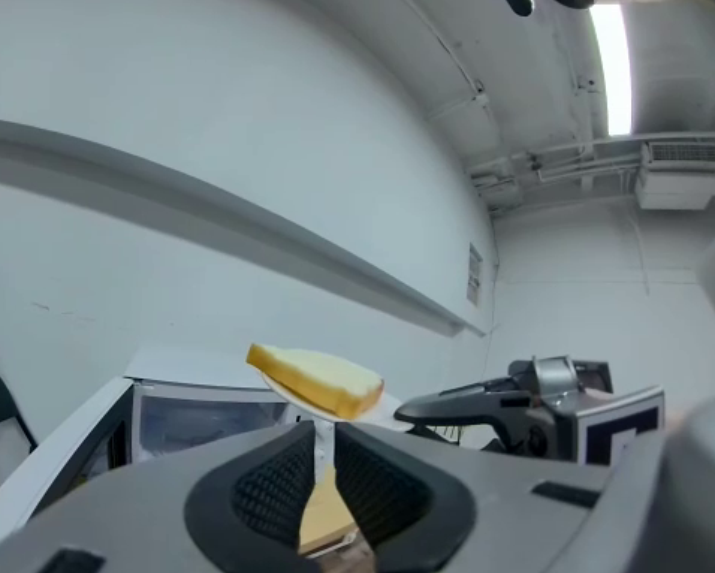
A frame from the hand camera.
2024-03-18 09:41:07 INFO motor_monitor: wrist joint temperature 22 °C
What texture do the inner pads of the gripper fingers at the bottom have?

The inner pads have a bumpy, grid-like texture.

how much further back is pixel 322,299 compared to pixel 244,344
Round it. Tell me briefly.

Around 0.30 meters deeper.

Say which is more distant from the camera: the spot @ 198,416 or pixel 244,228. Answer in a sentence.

Pixel 244,228 is the more distant one.

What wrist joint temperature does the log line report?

The log line reports a wrist joint temperature of 22 °C.

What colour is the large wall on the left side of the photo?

White

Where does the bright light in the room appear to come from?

It comes from a long, bright light fixture on the ceiling at the upper right.

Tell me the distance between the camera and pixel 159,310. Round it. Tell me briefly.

Close to 0.58 meters.

